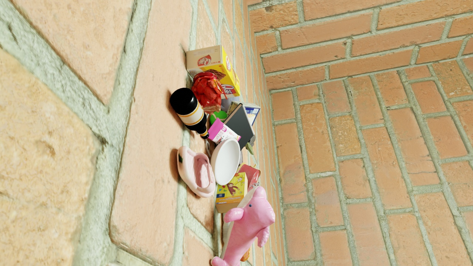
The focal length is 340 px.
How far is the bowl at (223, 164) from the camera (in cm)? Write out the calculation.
Edge pixels: (233, 138), (219, 184)
Physical size ≈ 15.1 cm
Size in pixels = √((233 - 219)² + (184 - 138)²) = 48 px
Distance from the camera = focal length × physical size / size in pixels = 340 × 15.1 / 48 = 107.0 cm
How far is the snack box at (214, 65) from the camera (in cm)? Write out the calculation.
Edge pixels: (187, 71), (235, 71)
Physical size ≈ 14.8 cm
Size in pixels = 235 - 187 = 48 px
Distance from the camera = focal length × physical size / size in pixels = 340 × 14.8 / 48 = 104.8 cm
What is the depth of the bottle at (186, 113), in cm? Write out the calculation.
Edge pixels: (176, 90), (206, 138)
Physical size ≈ 14.4 cm
Size in pixels = √((206 - 176)² + (138 - 90)²) = 57 px
Distance from the camera = focal length × physical size / size in pixels = 340 × 14.4 / 57 = 85.9 cm
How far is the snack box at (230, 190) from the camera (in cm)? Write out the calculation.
Edge pixels: (215, 203), (247, 182)
Physical size ≈ 12.3 cm
Size in pixels = √((247 - 215)² + (203 - 182)²) = 38 px
Distance from the camera = focal length × physical size / size in pixels = 340 × 12.3 / 38 = 110.1 cm
